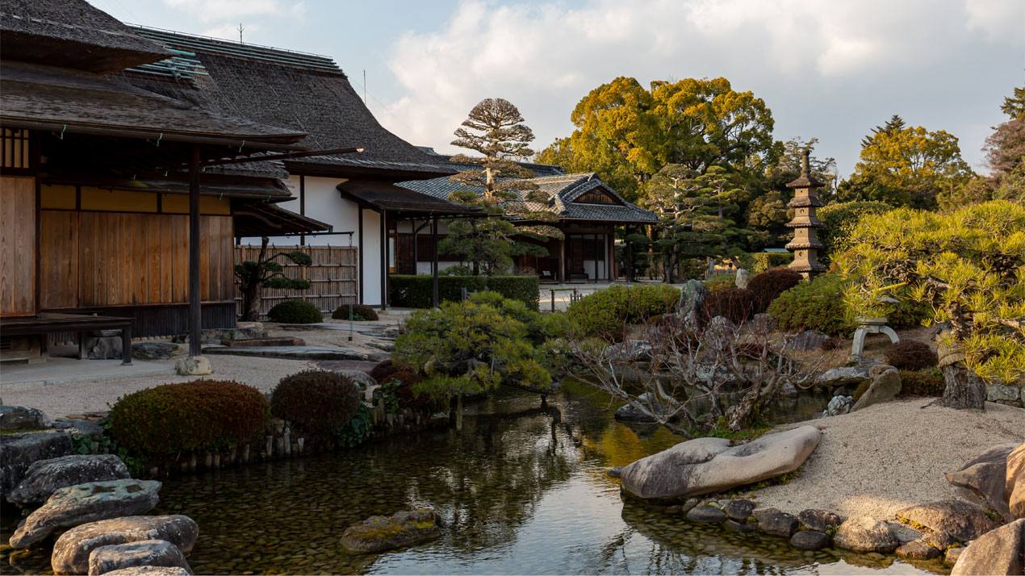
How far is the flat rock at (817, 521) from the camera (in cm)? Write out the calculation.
Edge pixels: (798, 517), (841, 522)
True span ≈ 36.8 cm
Span in the image = √((841 − 798)² + (522 − 517)²) = 43 px
Focal length ≈ 780 px
Distance from the camera = focal length × true span / span in the image = 780 × 36.8 / 43 = 667.5 cm
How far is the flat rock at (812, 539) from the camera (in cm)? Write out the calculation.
Edge pixels: (790, 539), (830, 540)
True span ≈ 32.9 cm
Span in the image = √((830 − 790)² + (540 − 539)²) = 40 px
Distance from the camera = focal length × true span / span in the image = 780 × 32.9 / 40 = 641.5 cm
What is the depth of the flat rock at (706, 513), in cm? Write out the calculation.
Edge pixels: (686, 514), (725, 514)
True span ≈ 36.0 cm
Span in the image = 725 − 686 = 39 px
Distance from the camera = focal length × true span / span in the image = 780 × 36.0 / 39 = 720.0 cm
